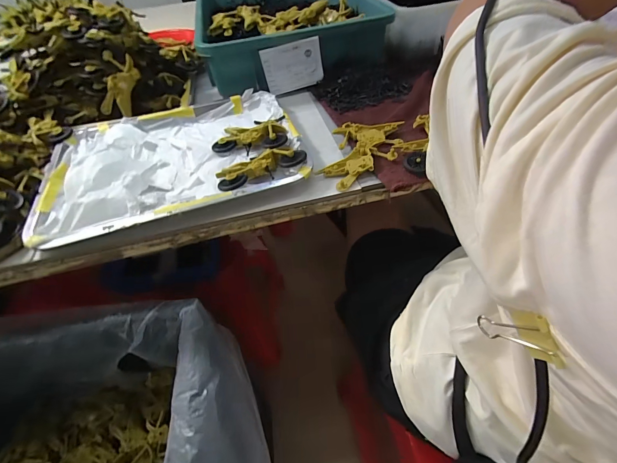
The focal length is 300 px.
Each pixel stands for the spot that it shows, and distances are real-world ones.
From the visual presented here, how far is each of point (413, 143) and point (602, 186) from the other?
34.2cm

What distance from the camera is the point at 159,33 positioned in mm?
868

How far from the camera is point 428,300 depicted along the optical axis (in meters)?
0.393

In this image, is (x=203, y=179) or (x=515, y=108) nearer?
(x=515, y=108)

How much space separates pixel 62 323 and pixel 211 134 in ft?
1.130

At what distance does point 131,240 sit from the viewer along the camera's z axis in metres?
0.367

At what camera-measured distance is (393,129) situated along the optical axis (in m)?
0.456

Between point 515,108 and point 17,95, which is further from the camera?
point 17,95

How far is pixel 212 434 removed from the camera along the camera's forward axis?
32.2cm

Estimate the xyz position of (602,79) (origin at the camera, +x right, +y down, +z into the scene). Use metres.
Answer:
(0.119, -0.062, 0.123)

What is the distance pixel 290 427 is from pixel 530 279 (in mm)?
964

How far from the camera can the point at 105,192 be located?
372mm

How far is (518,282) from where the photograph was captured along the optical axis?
12.4cm

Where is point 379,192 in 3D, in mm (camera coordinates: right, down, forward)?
(94, -51, 403)

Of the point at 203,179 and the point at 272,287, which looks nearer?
the point at 203,179

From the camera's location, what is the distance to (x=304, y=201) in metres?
0.390

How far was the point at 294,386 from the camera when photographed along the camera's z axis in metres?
0.977

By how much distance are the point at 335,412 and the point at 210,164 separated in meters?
0.866

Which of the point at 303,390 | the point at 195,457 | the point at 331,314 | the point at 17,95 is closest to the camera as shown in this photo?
the point at 195,457

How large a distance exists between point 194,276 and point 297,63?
0.503 metres

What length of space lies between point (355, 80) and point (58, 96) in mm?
520

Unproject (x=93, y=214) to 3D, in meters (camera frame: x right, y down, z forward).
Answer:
(-0.255, -0.021, 0.362)

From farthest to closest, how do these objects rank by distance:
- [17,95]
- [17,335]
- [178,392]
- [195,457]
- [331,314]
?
[331,314]
[17,95]
[17,335]
[178,392]
[195,457]
